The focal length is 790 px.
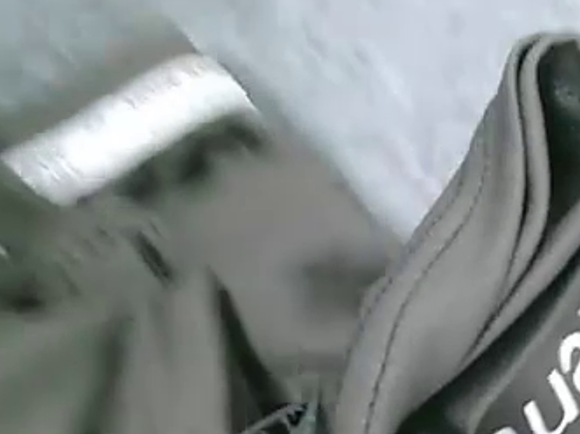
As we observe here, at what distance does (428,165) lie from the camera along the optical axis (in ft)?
0.73

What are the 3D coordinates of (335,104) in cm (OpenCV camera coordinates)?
(1.3, -3.1, 22.4)

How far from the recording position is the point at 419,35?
0.23m

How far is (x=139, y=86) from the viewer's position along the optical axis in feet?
0.64

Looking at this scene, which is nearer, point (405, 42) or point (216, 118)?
point (216, 118)

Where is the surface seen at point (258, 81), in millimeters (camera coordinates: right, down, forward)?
(-8, -37, 224)

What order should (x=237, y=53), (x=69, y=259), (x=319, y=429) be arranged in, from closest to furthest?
(x=319, y=429) → (x=69, y=259) → (x=237, y=53)

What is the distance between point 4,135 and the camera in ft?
0.63

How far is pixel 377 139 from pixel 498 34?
0.162 ft

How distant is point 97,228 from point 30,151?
0.077 feet

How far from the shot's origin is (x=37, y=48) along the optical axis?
22.2 cm

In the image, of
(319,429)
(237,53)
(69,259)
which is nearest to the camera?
(319,429)

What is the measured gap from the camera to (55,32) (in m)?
0.22

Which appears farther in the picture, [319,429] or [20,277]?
[20,277]

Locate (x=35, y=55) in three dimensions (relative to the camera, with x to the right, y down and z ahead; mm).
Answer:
(-65, -41, 222)

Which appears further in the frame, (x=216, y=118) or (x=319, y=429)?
(x=216, y=118)

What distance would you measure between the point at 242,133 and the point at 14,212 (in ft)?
0.17

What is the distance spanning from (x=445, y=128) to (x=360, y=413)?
12.8 centimetres

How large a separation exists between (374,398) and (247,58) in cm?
13.4

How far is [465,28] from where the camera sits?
0.758 feet

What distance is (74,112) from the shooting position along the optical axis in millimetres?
194

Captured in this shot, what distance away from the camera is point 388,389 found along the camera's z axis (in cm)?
11.2

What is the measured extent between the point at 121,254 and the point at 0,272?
1.04 inches
